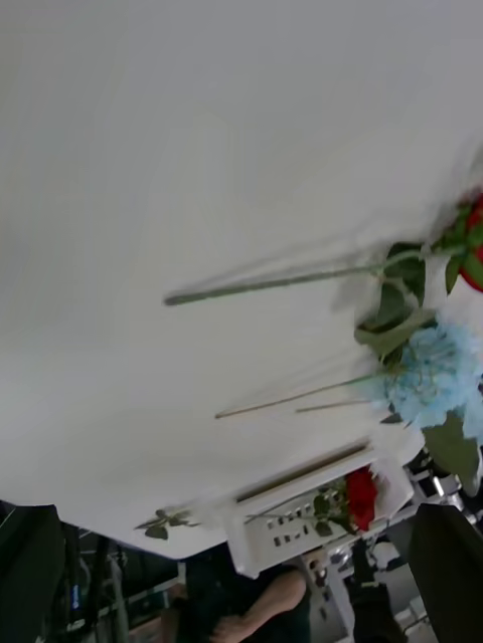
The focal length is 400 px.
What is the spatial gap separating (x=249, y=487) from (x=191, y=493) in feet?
0.468

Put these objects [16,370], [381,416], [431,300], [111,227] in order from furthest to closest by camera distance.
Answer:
[381,416] > [431,300] > [16,370] > [111,227]

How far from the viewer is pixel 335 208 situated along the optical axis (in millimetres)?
285

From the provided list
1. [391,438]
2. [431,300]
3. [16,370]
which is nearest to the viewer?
[16,370]

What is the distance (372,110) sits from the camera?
0.234m

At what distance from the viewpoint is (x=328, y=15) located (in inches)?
7.39

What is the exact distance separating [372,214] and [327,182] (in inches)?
2.34

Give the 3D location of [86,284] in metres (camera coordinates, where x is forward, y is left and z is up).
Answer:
(0.261, 0.101, 0.025)

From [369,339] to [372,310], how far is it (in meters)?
0.036

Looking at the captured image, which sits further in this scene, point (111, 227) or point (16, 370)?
point (16, 370)

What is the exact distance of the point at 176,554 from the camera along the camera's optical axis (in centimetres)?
100.8

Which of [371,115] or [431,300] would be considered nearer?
[371,115]

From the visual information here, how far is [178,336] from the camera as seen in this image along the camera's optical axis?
33.5 centimetres

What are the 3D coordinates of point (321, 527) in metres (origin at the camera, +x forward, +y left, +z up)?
(0.943, -0.198, -0.498)

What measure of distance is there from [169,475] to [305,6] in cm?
55.7

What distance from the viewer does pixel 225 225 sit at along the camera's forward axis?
0.863 ft

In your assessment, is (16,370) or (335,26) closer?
(335,26)

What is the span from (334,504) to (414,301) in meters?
0.699

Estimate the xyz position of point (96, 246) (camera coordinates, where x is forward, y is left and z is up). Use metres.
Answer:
(0.241, 0.088, 0.046)

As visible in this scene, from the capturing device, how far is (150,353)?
1.114ft

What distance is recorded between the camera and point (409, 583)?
493.9cm

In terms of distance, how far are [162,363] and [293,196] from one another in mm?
185

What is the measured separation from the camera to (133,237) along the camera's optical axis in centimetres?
24.5
